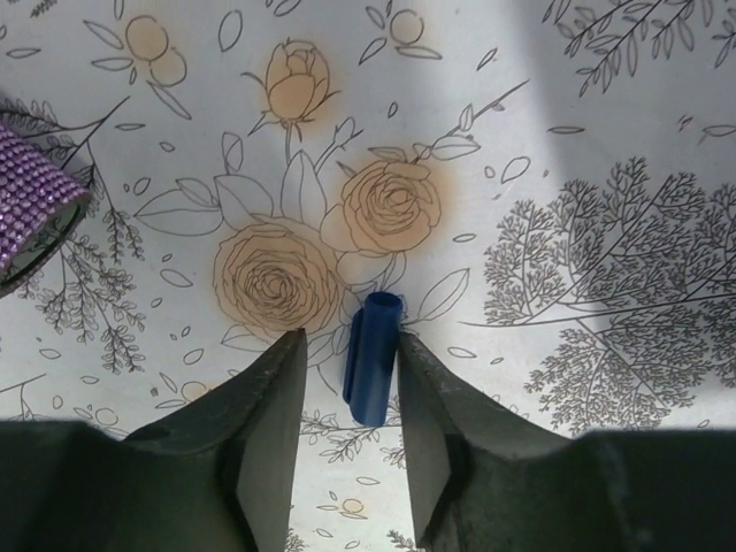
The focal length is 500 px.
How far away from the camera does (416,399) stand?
0.348ft

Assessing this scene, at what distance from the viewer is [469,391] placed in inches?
3.82

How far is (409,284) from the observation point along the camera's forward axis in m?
0.143

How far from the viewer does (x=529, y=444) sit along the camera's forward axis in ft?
0.231

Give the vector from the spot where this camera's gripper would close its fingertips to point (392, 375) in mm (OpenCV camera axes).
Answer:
(13, 11, 7)

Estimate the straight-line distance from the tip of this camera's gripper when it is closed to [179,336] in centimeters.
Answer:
5.4

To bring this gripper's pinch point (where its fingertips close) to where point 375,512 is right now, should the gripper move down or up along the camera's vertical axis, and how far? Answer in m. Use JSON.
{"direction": "down", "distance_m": 0.068}

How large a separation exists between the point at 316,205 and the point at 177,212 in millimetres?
40

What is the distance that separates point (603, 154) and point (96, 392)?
17.4cm

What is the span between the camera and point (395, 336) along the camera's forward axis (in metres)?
0.145

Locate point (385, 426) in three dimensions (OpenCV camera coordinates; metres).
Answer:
(0.006, 0.050, 0.165)

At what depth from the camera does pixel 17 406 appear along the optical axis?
0.172 m

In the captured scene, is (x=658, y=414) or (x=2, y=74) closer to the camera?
(x=2, y=74)

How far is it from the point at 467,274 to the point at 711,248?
65 mm

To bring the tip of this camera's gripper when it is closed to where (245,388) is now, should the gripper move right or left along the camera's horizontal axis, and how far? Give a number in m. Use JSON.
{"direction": "left", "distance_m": 0.018}

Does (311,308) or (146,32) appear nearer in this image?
(146,32)

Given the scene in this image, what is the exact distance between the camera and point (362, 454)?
171 millimetres

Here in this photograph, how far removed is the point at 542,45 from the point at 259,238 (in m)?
0.087

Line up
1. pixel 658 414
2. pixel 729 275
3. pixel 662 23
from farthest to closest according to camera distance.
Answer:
pixel 658 414 → pixel 729 275 → pixel 662 23

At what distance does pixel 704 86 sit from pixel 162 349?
0.544 ft

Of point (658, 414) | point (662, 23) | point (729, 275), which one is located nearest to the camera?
point (662, 23)

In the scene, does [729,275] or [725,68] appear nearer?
[725,68]

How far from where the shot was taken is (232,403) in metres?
0.087

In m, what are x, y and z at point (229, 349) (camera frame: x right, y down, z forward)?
(-0.044, 0.023, 0.156)

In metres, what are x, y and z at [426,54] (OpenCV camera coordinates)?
(0.014, -0.053, 0.118)

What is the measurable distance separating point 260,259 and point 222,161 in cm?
2.9

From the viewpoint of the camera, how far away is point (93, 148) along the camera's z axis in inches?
5.20
